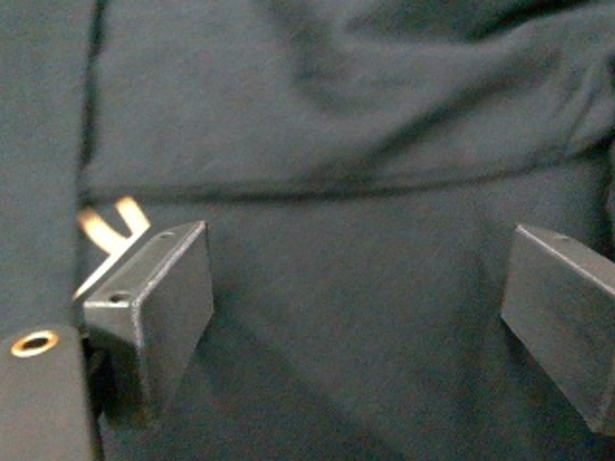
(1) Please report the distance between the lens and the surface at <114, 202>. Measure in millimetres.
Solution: 118 millimetres.
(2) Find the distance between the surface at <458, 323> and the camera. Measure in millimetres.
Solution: 103 millimetres.
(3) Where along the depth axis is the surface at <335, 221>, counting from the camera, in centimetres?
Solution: 11.1 centimetres.
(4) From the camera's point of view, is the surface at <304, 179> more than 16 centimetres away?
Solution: No.
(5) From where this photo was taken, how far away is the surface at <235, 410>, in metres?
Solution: 0.100 metres.
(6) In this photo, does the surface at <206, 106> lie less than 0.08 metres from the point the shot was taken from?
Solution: No.
